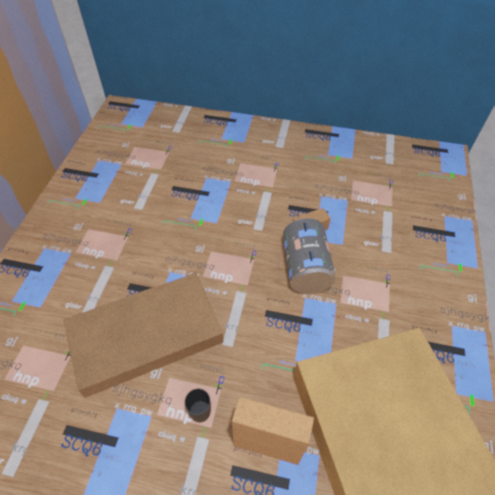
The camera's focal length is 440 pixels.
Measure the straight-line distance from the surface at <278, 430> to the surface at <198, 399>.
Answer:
about 17.1 cm
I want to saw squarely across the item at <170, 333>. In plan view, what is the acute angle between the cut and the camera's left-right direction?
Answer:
about 66°
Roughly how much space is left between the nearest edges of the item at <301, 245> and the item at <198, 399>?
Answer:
about 21.8 cm
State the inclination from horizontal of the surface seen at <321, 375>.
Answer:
about 0°
